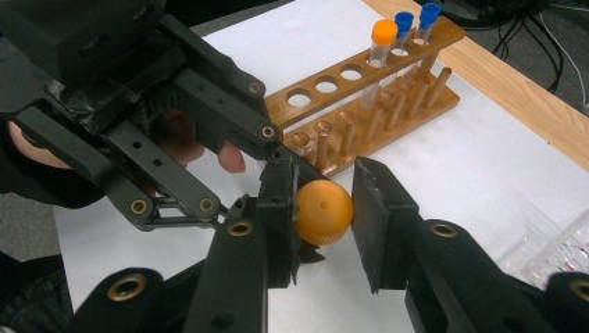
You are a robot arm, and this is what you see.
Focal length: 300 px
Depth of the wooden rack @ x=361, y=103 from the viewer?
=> Close to 34.4 cm.
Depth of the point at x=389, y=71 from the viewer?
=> Close to 28.8 cm.
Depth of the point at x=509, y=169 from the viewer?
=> Close to 32.2 cm.
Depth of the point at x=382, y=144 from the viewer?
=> Close to 33.3 cm.
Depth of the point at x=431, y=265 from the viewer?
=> Close to 6.1 cm.
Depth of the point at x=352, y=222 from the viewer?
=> Close to 10.2 cm.
